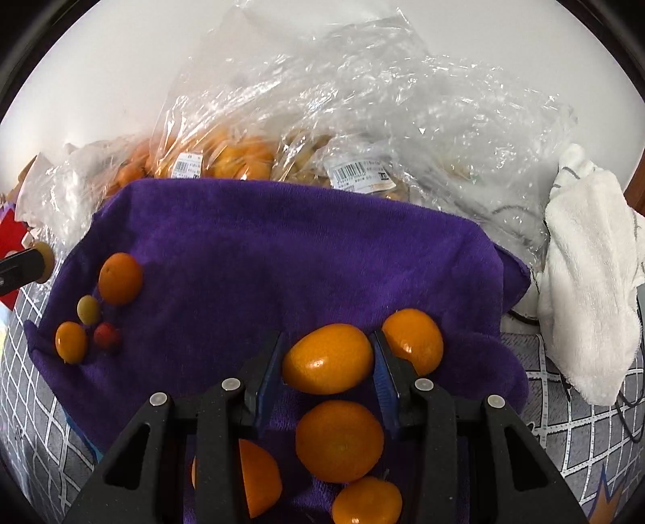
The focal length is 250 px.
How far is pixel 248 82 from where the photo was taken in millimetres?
193

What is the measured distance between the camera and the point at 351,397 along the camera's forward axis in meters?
0.116

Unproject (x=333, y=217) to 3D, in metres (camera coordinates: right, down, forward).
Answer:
(0.004, -0.039, 0.164)

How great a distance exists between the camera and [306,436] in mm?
88

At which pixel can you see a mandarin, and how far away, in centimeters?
(327,359), 9.9 centimeters

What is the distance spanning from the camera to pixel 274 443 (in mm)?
104

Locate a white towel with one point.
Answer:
(593, 262)

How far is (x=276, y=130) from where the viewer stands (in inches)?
8.64

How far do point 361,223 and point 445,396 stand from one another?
118mm

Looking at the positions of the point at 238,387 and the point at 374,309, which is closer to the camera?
the point at 238,387

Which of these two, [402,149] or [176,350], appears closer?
[176,350]

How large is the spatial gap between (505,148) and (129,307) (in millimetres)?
355

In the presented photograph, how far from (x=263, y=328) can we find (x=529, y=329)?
18.4 cm

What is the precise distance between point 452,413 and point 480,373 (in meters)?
0.048

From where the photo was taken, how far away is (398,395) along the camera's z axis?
0.239ft

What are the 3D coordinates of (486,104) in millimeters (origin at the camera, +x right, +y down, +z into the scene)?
(136, -146, 142)

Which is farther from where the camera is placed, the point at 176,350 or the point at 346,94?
the point at 346,94

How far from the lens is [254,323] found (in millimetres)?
143

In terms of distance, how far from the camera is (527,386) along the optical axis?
0.288 feet

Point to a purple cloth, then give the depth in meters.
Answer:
(282, 250), 0.173 meters
